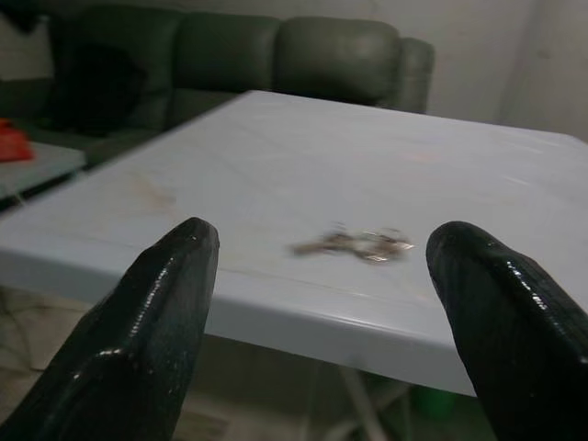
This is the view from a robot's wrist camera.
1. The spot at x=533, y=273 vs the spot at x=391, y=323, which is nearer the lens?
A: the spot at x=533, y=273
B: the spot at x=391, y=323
A
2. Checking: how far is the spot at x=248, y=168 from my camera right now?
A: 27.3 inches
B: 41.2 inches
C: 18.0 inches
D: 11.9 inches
C
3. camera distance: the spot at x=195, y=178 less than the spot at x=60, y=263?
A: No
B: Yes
A
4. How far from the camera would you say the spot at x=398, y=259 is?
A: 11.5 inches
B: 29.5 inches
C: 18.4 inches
A
